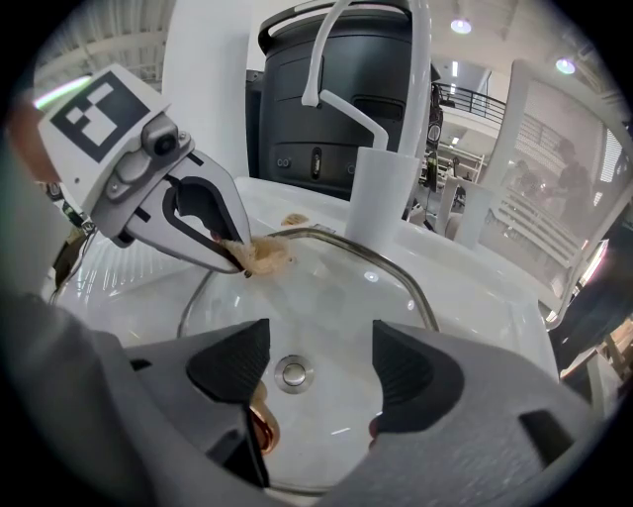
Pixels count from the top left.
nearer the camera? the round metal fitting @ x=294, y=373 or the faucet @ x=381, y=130 The faucet
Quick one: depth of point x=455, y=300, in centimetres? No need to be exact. Roughly 12 centimetres
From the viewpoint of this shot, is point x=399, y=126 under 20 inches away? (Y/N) Y
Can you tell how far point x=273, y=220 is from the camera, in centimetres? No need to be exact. Roughly 24 centimetres
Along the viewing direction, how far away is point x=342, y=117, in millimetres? Roughly 304 millimetres
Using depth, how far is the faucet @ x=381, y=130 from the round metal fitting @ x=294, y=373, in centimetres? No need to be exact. Roughly 33 centimetres
